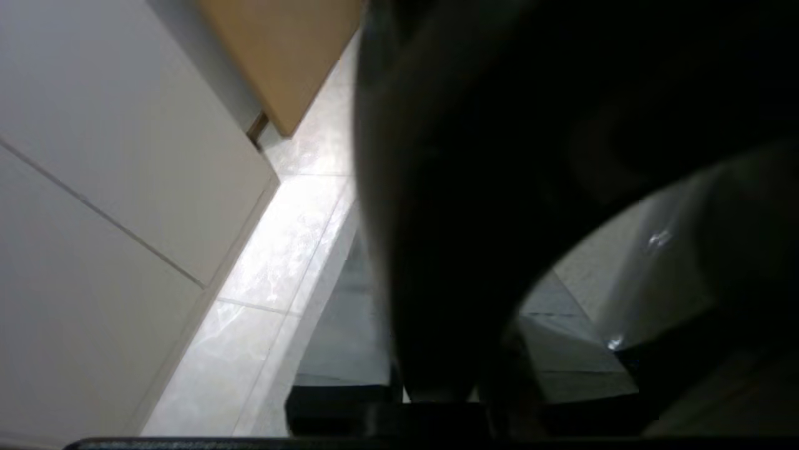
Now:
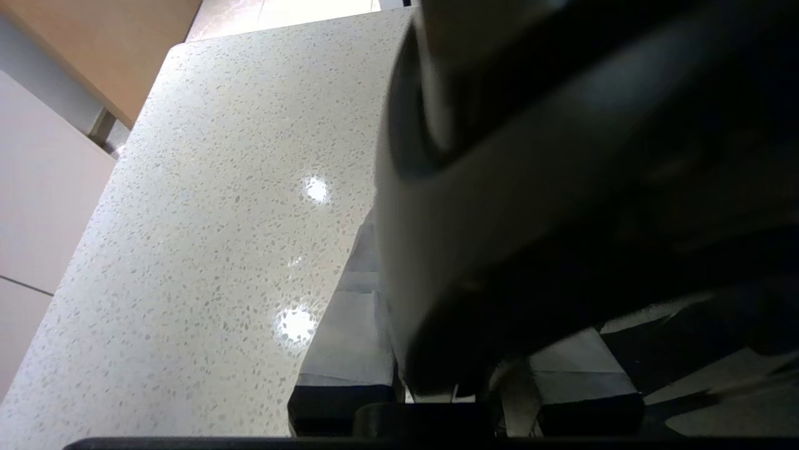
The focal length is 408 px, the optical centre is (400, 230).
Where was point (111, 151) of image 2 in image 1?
[261, 151]
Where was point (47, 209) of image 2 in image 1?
[203, 197]
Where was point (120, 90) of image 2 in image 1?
[280, 98]
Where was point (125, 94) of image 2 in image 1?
[284, 102]
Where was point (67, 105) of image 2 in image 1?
[235, 105]
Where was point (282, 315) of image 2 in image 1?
out of view
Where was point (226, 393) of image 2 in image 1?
out of view
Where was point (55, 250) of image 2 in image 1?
[201, 236]
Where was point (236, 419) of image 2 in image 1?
out of view
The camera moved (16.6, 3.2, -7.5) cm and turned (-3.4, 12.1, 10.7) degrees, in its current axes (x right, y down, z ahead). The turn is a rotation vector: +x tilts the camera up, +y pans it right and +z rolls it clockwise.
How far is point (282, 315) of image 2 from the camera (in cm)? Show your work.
In image 1: out of view, so can't triangulate
Estimated depth ≈ 27.5 cm
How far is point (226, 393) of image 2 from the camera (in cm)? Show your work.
In image 1: out of view, so can't triangulate
Estimated depth ≈ 25.5 cm
